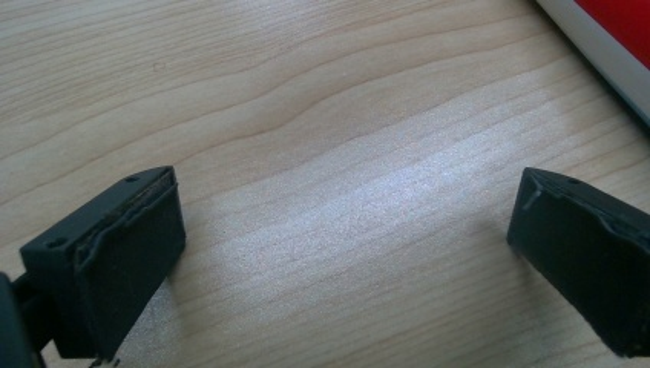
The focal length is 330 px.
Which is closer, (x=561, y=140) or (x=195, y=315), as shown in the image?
(x=195, y=315)

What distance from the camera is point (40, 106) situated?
11.3 centimetres

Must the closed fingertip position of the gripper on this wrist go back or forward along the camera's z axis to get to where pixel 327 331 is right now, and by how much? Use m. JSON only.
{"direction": "back", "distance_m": 0.022}

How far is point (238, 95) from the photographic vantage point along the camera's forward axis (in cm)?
11.7

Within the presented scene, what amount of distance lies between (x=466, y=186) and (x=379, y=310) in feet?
0.157

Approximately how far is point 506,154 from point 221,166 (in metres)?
0.094

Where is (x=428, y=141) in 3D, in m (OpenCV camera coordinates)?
(0.035, -0.014, 0.112)

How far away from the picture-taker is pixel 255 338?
89 mm

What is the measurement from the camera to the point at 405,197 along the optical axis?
0.343 ft

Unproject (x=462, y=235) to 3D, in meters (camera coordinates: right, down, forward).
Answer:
(0.041, 0.015, 0.100)

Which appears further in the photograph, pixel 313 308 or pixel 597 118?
pixel 597 118

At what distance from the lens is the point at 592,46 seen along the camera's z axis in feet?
0.378

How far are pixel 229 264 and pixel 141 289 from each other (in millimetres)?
29

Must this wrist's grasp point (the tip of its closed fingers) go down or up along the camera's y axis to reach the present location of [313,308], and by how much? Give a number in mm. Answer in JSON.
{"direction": "down", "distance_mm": 32}

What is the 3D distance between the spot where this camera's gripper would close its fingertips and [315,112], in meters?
0.030

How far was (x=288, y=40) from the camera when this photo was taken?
0.127m

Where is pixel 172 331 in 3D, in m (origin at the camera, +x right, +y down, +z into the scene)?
(-0.041, 0.040, 0.089)

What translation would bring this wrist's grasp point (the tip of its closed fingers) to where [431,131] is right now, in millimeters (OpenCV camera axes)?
(26, -20, 2)

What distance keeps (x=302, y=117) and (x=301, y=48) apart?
3.1 centimetres

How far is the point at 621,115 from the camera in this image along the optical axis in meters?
0.118

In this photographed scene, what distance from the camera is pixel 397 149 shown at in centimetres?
11.0

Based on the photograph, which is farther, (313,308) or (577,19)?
(577,19)

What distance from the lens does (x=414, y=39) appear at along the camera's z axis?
0.129 m

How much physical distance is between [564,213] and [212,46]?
0.123m

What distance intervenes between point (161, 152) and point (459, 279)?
0.100m
